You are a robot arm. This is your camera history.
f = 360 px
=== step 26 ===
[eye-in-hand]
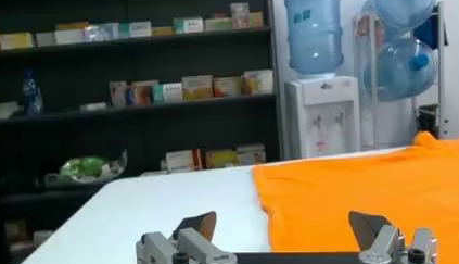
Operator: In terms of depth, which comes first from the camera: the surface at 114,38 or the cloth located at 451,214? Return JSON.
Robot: {"result": "cloth located at 451,214"}
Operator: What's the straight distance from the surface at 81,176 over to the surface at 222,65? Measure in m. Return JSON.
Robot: {"result_m": 0.88}
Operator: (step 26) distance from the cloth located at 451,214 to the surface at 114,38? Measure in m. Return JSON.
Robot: {"result_m": 1.64}
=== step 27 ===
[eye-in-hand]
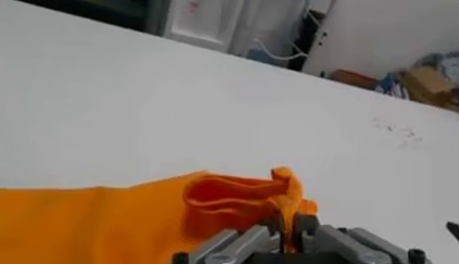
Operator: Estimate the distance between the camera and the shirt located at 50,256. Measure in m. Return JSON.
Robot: {"result_m": 0.25}
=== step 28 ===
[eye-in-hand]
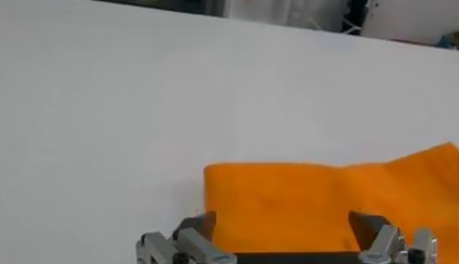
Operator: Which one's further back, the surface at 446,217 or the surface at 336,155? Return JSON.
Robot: {"result": "surface at 336,155"}
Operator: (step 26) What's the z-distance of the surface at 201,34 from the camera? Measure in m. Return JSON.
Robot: {"result_m": 1.70}
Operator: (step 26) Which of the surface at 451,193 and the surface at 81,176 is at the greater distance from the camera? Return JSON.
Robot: {"result": "surface at 81,176"}
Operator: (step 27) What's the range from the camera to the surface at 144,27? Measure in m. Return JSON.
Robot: {"result_m": 1.69}
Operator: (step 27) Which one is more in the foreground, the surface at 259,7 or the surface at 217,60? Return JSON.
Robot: {"result": "surface at 217,60"}
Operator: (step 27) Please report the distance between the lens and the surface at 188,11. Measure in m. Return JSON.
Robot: {"result_m": 1.54}
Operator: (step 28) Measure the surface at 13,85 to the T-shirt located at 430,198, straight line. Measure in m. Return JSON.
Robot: {"result_m": 0.40}
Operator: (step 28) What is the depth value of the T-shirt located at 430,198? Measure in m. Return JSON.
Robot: {"result_m": 0.28}
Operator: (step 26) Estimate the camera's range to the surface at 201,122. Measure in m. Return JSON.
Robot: {"result_m": 1.95}
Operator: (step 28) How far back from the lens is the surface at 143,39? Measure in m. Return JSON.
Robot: {"result_m": 0.50}
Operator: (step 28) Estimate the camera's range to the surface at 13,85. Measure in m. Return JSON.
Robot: {"result_m": 0.37}
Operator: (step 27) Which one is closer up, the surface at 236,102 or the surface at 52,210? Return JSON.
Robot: {"result": "surface at 52,210"}
